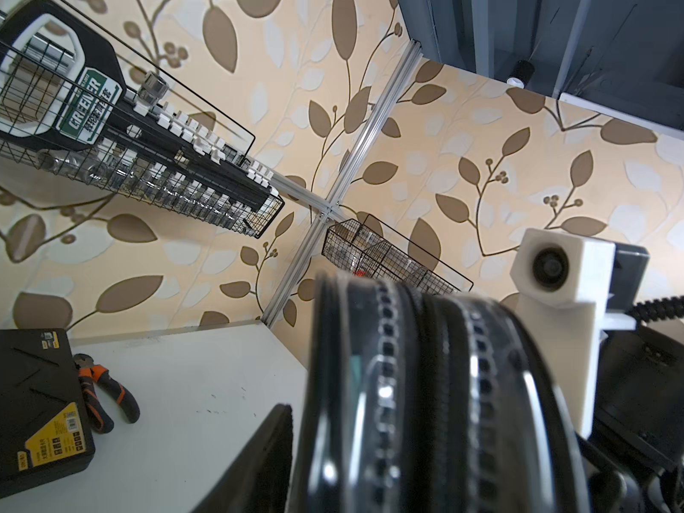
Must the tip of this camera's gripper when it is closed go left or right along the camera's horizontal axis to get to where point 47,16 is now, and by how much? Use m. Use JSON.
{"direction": "left", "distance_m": 0.263}

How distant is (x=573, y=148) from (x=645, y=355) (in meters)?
0.677

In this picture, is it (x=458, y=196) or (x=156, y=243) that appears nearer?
(x=156, y=243)

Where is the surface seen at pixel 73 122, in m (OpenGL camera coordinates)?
(-0.275, 0.130, -0.319)

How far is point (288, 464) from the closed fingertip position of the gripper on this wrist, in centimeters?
2.7

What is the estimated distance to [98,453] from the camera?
0.423m

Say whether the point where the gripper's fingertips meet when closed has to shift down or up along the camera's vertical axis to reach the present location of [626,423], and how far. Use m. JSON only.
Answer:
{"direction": "down", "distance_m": 0.043}

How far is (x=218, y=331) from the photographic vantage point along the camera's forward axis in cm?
79.0

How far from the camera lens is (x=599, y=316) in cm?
12.3

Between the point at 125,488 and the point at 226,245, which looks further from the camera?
the point at 226,245

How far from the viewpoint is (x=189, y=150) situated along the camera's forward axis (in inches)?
15.54

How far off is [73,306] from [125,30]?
0.431 metres

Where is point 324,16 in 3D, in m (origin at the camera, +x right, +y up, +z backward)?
(-0.034, 0.480, -0.614)

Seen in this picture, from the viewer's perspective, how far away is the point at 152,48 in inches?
17.52

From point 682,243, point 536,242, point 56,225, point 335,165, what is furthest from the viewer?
point 335,165

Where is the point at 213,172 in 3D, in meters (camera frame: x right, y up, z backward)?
(-0.183, 0.114, -0.431)

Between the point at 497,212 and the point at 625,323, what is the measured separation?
0.639 metres

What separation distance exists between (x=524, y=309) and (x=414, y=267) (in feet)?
2.011

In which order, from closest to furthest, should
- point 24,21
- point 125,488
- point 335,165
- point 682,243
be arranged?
point 24,21
point 125,488
point 682,243
point 335,165

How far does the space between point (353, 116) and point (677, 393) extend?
83.4 cm

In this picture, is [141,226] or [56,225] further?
[141,226]

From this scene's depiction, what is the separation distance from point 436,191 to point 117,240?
72.2 cm

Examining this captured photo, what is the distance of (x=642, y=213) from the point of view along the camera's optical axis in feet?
1.854

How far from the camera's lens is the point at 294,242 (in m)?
0.918

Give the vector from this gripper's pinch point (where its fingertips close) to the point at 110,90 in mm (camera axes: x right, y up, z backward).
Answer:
(-248, 213, -225)

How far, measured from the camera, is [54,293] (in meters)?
0.516

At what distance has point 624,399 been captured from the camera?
160mm
